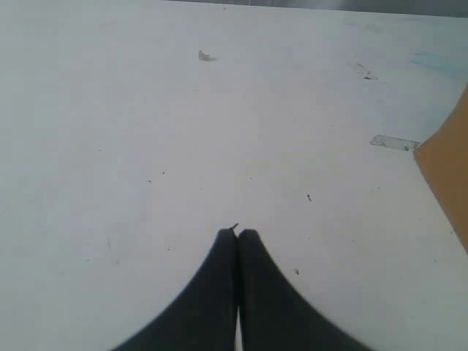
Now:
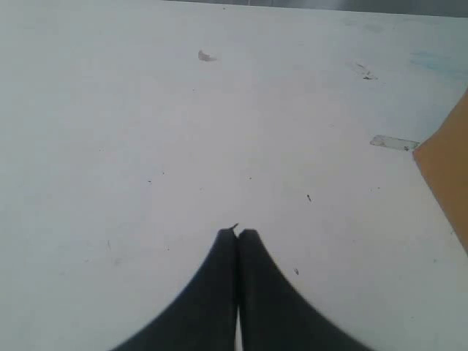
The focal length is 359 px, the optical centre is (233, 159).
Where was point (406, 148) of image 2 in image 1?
[406, 148]
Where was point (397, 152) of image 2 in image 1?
[397, 152]
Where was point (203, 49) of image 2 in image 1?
[203, 49]
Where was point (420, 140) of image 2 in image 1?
[421, 140]
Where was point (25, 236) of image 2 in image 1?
[25, 236]
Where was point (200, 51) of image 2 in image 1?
[200, 51]
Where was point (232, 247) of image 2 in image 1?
on the gripper
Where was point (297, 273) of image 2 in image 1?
[297, 273]
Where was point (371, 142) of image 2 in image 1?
[371, 143]
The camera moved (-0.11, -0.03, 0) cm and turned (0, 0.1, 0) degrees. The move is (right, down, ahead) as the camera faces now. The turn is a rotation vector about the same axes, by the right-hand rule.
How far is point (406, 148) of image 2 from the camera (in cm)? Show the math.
Same point in image 1: (406, 148)
Lens distortion: small
Without the rotation = (406, 148) rotated by (0, -0.1, 0) degrees = (405, 148)
Disparity in x = 405 − 406 = -1 px, too small to triangulate
Depth ≈ 37.8 cm
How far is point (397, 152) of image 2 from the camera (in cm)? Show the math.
Same point in image 1: (397, 152)
Lens distortion: small
Without the rotation = (397, 152) rotated by (0, -0.1, 0) degrees = (396, 152)
Disparity in x = 396 − 397 = -1 px, too small to triangulate
Depth ≈ 37.3 cm
